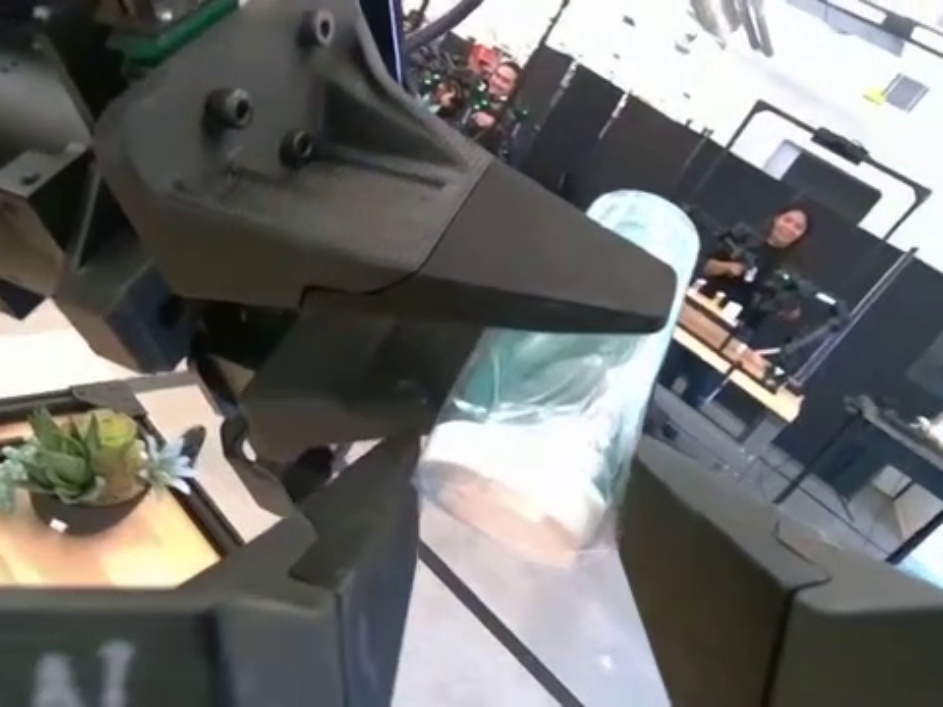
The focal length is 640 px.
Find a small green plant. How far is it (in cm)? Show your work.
Position in the image: (85, 460)
Opposite edges: (36, 411), (51, 494)
Apparent size = √((51 − 36)² + (494 − 411)²) = 84 px
Physical size ≈ 6.9 cm
Depth = focal length × physical size ÷ apparent size = 640 × 6.9 ÷ 84 = 52.6 cm
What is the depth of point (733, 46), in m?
3.892
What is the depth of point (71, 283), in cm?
11.5
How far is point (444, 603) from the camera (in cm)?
194.1
